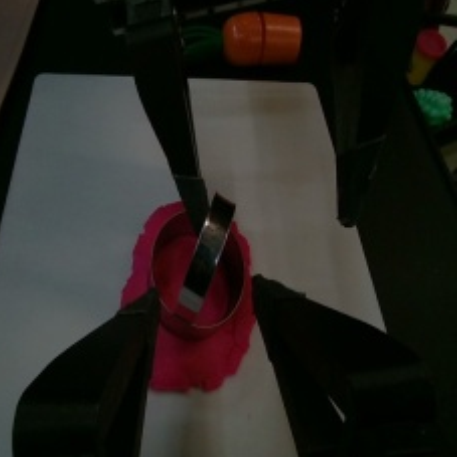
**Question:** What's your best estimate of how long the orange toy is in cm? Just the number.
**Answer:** 7.3

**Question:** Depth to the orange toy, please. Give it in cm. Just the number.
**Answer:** 29.3

